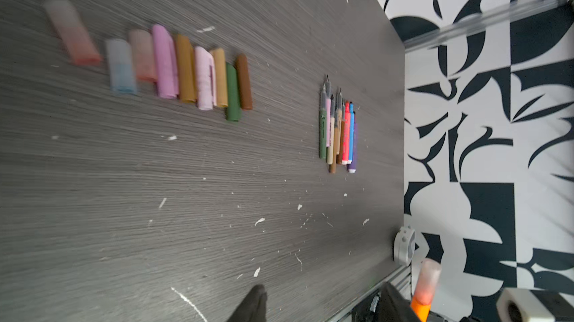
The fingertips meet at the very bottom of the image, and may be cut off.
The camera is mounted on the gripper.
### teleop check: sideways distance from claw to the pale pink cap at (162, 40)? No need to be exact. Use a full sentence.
In the left-right direction, the pale pink cap at (162, 40) is displaced from the claw by 14 cm to the left.

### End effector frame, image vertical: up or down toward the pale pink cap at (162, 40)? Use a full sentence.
To face the pale pink cap at (162, 40) head-on, the arm should shift in its camera frame up.

